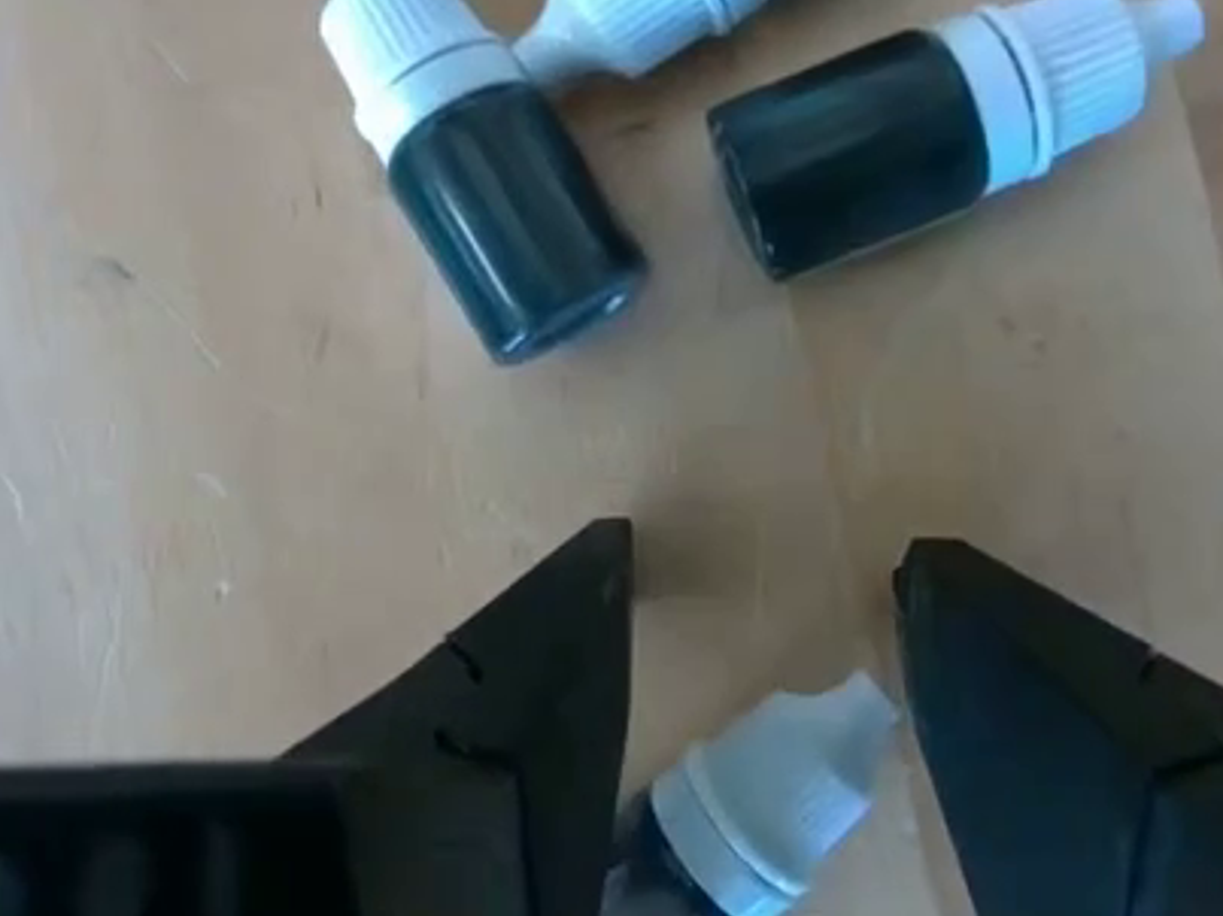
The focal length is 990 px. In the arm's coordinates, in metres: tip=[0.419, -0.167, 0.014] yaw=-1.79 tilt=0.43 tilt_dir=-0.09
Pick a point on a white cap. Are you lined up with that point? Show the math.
White cap: at (775, 790)
Going straight down, the gripper lands at: (775, 569)
Offset right in the image ≈ 0.000 m
Offset up in the image ≈ -0.023 m
Image right, in the arm's axes = (cos(yaw), sin(yaw)) = (cos(-1.79), sin(-1.79)) = (-0.217, -0.976)
Image up, in the arm's axes = (-sin(yaw), cos(yaw)) = (0.976, -0.217)
Move = offset right × image right + offset up × image up = 0.000 × (-0.217, -0.976) + (-0.023) × (0.976, -0.217) = (-0.022, 0.005) m
Goal = tip + move = (0.419, -0.167) + (-0.022, 0.005) = (0.397, -0.162) m
Distance to move = √((-0.022)² + 0.005²) = 0.023 m
Lined up (within 0.02 m)? 0.023 ≥ 0.02, so no
